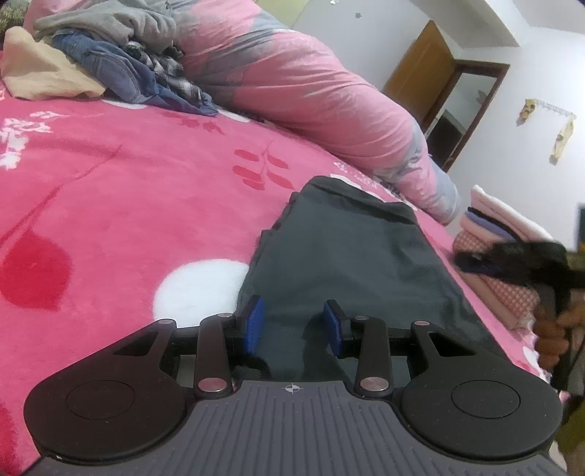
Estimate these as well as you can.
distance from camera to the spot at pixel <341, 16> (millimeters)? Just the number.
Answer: 1831
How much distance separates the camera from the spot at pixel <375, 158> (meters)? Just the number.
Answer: 0.807
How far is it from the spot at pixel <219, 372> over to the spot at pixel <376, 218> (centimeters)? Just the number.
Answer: 26.4
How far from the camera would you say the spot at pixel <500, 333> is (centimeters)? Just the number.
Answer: 37.0
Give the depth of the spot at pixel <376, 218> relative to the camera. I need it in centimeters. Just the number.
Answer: 29.7
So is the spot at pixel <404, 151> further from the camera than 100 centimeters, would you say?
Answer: No.
